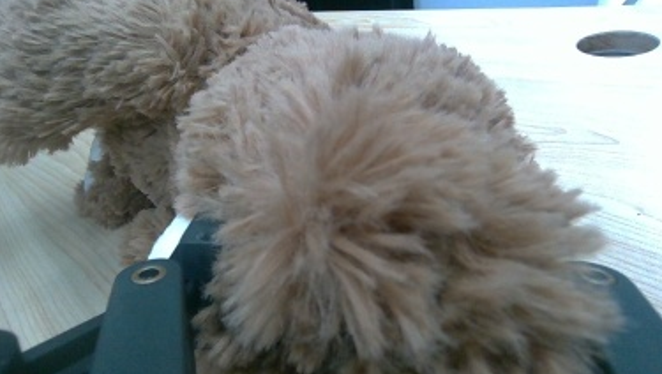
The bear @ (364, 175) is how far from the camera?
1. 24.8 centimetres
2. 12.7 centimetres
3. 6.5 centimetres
3. 6.5 centimetres
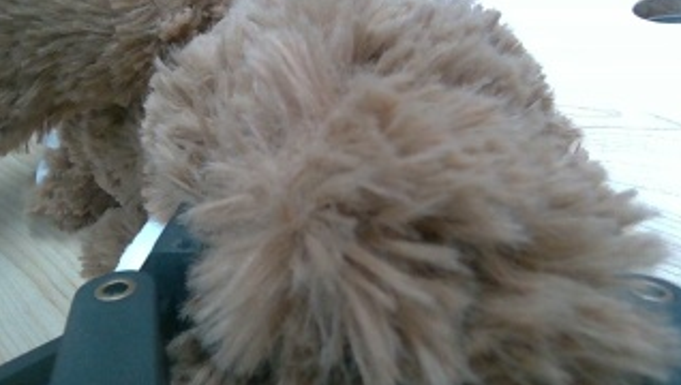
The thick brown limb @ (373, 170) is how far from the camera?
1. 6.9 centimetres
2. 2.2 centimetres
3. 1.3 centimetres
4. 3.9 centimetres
1. 6.9 centimetres
